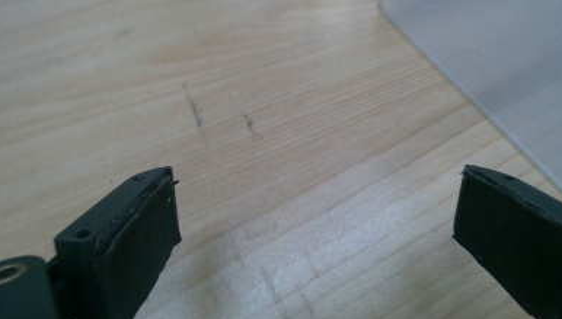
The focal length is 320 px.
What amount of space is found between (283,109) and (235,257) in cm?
7.0

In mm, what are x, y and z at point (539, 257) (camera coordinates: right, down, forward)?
(55, 21, 66)

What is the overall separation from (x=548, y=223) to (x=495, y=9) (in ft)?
0.553

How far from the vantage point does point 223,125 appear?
14.6 cm

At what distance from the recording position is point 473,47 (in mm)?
166

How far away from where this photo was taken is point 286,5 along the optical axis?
0.188 meters

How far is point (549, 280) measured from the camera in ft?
0.212

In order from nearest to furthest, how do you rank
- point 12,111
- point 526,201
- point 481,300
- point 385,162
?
point 526,201
point 481,300
point 385,162
point 12,111

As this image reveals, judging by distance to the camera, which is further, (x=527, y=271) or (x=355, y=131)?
(x=355, y=131)

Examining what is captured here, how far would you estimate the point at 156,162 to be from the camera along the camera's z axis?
0.137 meters

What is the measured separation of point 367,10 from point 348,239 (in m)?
0.136

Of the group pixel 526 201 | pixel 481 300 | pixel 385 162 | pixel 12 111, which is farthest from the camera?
pixel 12 111

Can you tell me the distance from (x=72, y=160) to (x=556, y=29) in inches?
9.99

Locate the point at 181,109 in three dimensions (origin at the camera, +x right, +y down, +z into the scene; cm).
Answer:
(-4.8, -2.4, 15.1)

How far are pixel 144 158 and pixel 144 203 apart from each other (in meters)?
0.069

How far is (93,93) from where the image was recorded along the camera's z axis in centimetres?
15.8

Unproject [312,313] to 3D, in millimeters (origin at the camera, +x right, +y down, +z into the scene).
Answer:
(11, 52, 105)

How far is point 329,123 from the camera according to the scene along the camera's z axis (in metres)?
0.144

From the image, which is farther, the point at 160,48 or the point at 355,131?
the point at 160,48

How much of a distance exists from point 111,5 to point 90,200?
0.131 meters

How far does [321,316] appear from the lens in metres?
0.105

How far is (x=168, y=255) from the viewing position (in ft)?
0.291

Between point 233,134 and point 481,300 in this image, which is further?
point 233,134
